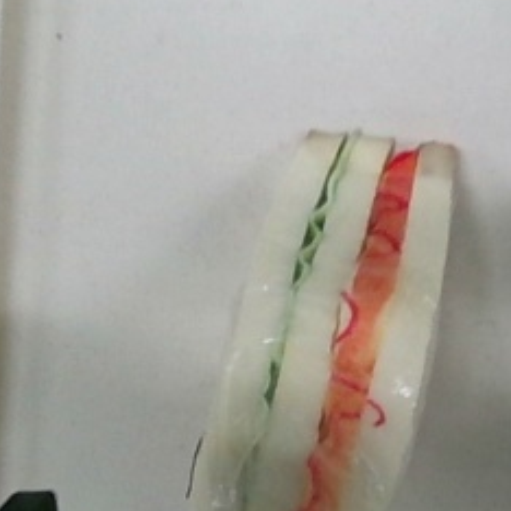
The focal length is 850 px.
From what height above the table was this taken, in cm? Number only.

25.7

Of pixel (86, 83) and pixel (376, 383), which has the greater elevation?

pixel (376, 383)

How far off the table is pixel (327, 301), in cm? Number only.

6.1

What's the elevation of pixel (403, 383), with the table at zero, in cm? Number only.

7.2

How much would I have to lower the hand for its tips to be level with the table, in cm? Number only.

11.0

